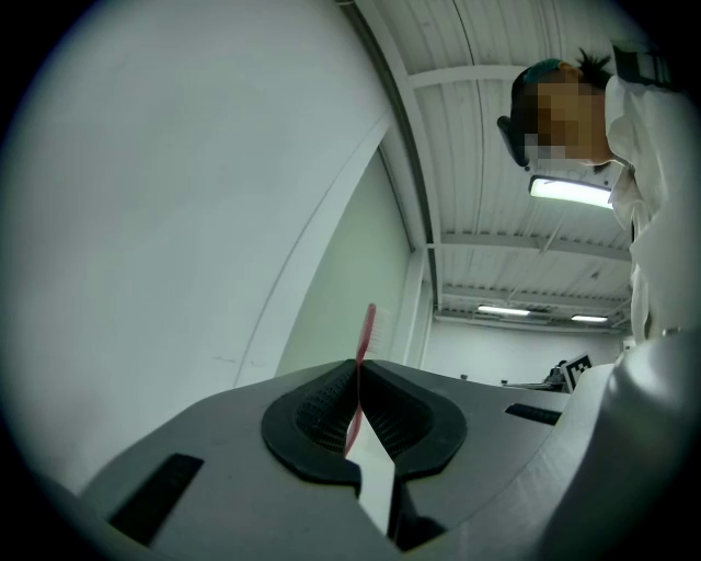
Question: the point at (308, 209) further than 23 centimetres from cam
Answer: Yes

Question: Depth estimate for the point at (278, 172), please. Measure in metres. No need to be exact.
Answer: Approximately 0.32 metres

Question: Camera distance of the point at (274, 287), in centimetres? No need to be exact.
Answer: Approximately 35 centimetres

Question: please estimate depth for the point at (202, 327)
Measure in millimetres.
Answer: Approximately 223 millimetres

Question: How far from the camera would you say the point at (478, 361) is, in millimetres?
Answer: Approximately 3262 millimetres

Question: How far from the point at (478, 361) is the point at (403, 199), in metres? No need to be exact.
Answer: Approximately 4.19 metres

